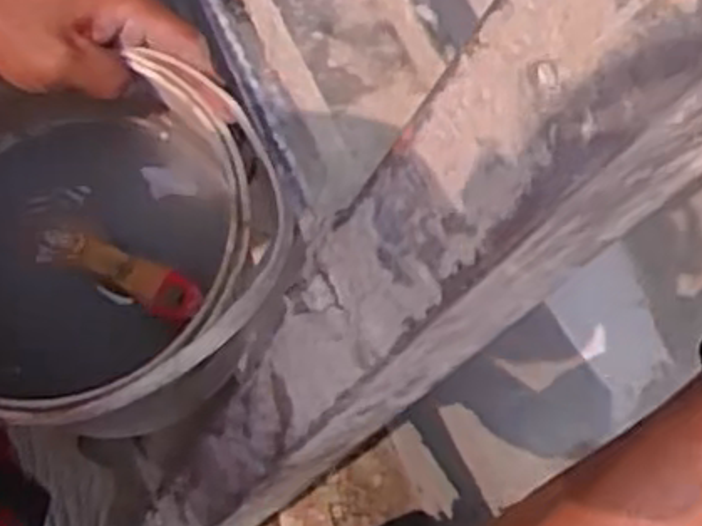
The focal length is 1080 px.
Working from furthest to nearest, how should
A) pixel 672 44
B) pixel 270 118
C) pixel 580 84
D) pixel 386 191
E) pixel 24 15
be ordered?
pixel 24 15, pixel 270 118, pixel 386 191, pixel 580 84, pixel 672 44

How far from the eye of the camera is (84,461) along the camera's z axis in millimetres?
898

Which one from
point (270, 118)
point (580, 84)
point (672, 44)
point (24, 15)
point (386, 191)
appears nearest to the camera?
point (672, 44)

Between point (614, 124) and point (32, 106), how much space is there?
44.3cm

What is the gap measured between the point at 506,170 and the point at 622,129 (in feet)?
0.115

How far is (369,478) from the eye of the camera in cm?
254.8

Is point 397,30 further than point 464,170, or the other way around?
point 397,30

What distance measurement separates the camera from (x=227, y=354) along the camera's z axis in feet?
1.829

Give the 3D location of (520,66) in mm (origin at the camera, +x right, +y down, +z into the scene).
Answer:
(32, -37, 202)

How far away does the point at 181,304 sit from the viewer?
0.549m

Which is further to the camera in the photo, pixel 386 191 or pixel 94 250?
pixel 94 250

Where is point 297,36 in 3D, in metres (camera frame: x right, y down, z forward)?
(-0.016, -0.069, 0.329)

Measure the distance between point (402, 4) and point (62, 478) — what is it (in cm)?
63.9

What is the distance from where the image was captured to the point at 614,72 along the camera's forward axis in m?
0.182

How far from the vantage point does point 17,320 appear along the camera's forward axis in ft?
2.185

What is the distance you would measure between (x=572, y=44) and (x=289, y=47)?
0.152 metres

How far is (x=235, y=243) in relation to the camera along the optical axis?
0.504m

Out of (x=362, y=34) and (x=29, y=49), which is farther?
(x=29, y=49)

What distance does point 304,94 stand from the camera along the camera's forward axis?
32.2 centimetres

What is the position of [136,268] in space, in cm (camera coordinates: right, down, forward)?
(-11.3, 0.3, 57.0)

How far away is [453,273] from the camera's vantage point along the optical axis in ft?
0.835

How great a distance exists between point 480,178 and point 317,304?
9.6 centimetres

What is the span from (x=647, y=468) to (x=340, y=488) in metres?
2.263
